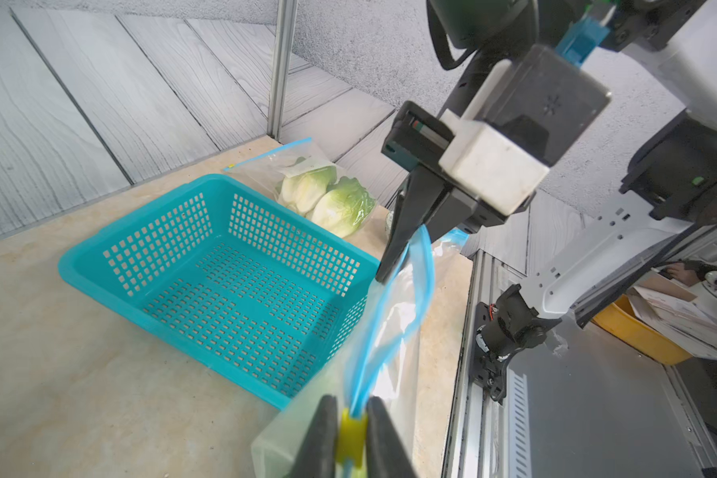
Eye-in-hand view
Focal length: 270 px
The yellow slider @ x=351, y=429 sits 0.5 in from the gripper's fingertips.
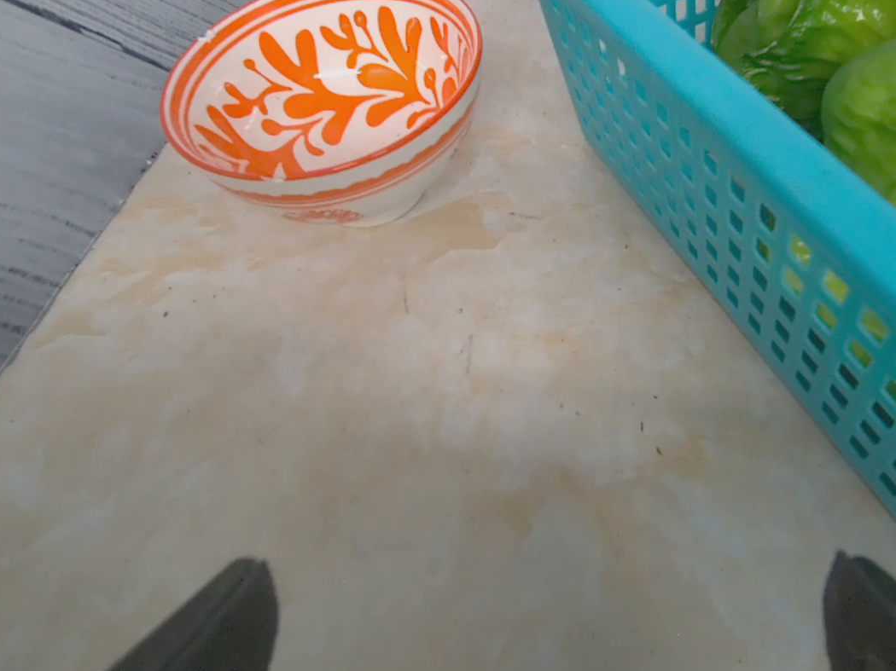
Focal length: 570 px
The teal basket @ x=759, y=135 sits 3.2 in from the gripper's fingertips.
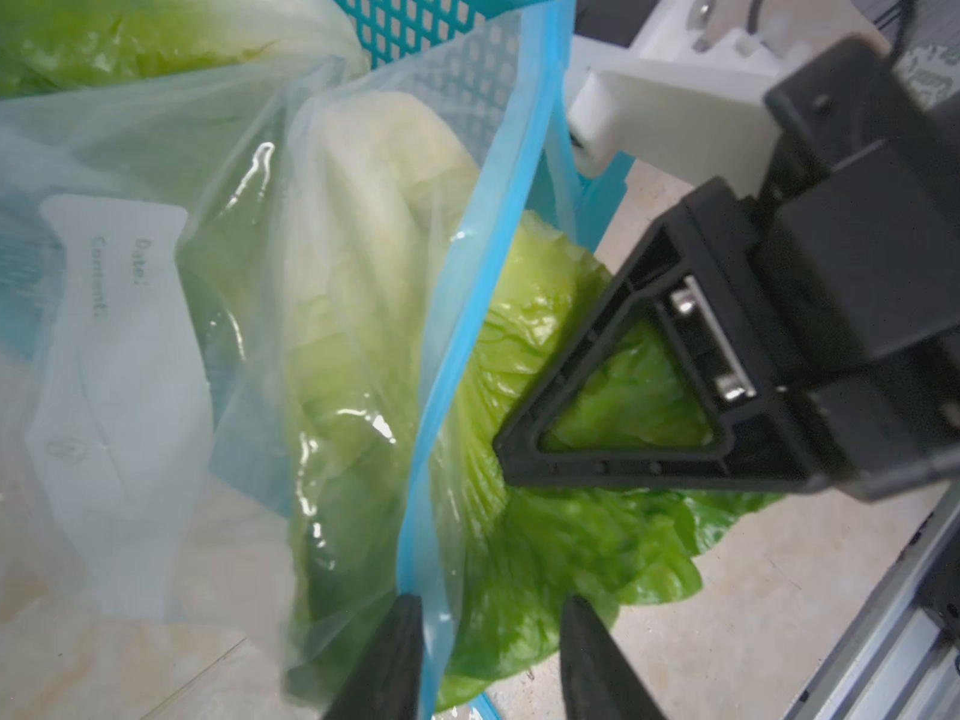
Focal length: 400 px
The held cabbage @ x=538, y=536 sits 1.0 in from the gripper's fingertips.
